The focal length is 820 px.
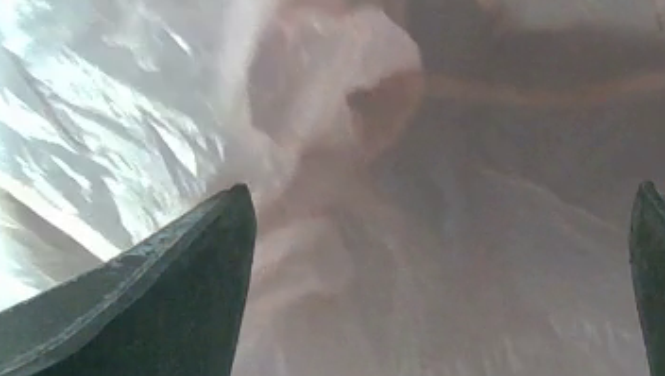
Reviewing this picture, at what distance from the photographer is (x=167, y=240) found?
0.120 m

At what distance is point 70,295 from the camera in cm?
10.0

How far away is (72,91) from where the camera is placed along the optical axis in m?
0.162

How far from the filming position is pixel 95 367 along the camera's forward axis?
8.8cm

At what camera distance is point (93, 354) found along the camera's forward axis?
8.7 centimetres

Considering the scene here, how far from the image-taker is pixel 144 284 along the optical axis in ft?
0.337

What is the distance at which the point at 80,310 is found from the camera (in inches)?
3.78
